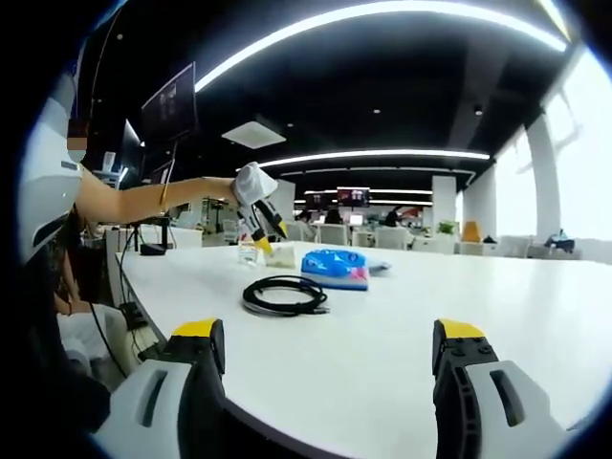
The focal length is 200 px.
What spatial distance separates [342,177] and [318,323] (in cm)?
511.9

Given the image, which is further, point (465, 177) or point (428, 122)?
point (465, 177)

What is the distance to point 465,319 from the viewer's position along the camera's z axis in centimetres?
21.2

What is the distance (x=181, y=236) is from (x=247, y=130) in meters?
2.617

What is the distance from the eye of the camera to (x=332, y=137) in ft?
12.607

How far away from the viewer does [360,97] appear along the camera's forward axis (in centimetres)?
251.0

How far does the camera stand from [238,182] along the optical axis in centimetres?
37.8

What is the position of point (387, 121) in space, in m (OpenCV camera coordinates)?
(1.164, -1.928, 3.068)

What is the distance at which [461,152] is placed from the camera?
3334 mm

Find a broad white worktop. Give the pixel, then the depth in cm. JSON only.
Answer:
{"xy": [402, 316], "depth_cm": 25.3}

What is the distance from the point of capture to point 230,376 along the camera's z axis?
0.379 feet

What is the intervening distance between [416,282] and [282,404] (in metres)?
0.421

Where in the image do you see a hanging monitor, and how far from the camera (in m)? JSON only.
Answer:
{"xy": [169, 107], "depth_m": 0.667}

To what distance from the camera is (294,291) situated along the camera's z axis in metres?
0.354

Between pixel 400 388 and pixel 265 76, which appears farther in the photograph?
pixel 265 76

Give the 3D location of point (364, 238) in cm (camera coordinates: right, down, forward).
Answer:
(67.7, 11.1, 313.0)

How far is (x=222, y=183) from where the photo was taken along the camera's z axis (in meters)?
0.402

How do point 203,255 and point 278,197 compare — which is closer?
point 203,255

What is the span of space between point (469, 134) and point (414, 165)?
6.257ft
